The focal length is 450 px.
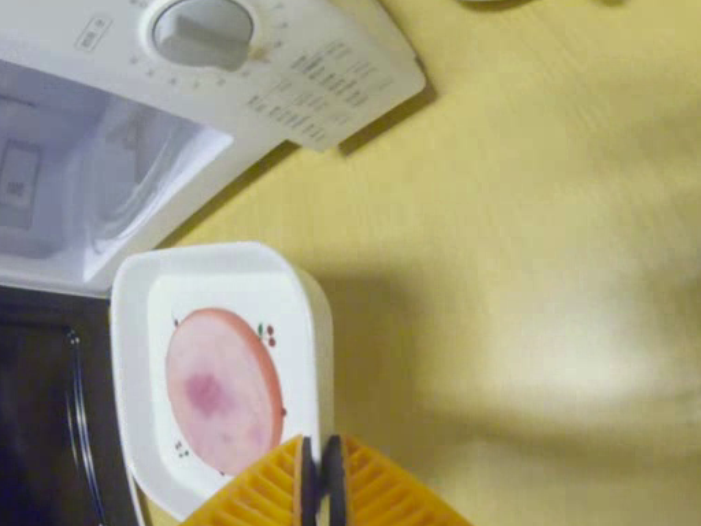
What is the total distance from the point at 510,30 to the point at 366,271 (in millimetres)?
179

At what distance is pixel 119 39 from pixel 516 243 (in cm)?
19.5

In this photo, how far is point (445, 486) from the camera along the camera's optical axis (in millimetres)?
186

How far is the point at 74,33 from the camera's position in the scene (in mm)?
117

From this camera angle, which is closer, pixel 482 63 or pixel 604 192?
pixel 604 192

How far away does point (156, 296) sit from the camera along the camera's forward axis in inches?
9.13

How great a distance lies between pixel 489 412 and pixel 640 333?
0.259ft

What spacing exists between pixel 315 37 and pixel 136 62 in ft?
0.249

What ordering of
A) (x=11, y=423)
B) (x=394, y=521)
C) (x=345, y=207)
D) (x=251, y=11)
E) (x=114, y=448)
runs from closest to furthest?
1. (x=394, y=521)
2. (x=251, y=11)
3. (x=345, y=207)
4. (x=11, y=423)
5. (x=114, y=448)

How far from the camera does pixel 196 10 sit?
12.7cm

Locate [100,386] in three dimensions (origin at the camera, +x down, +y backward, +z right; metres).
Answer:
(0.148, -0.387, -0.258)

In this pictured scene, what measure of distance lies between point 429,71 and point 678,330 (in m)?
0.204

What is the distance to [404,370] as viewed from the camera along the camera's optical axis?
216mm

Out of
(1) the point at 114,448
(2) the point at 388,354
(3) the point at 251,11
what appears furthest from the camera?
(1) the point at 114,448

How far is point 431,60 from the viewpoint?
0.235 meters

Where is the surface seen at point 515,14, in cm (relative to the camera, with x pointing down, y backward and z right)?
(-16.1, -20.1, 9.9)

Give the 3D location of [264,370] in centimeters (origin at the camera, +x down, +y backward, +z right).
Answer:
(5.1, -17.4, -3.5)

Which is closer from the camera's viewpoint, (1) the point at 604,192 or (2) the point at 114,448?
(1) the point at 604,192

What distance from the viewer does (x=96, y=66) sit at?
144mm

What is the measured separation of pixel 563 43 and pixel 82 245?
1.489 ft

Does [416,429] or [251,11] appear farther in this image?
[416,429]

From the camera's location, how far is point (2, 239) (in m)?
0.324

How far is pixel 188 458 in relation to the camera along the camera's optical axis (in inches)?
8.12
